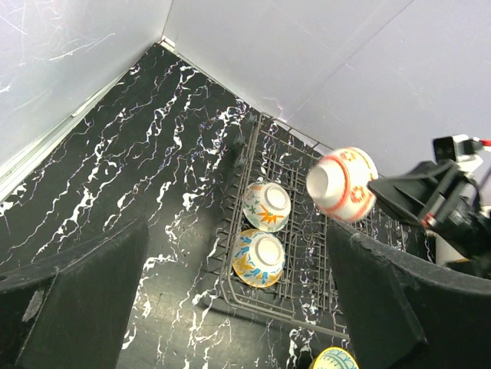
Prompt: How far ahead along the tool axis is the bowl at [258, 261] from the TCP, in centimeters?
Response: 17.6 centimetres

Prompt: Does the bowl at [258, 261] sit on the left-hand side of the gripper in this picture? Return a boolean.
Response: false

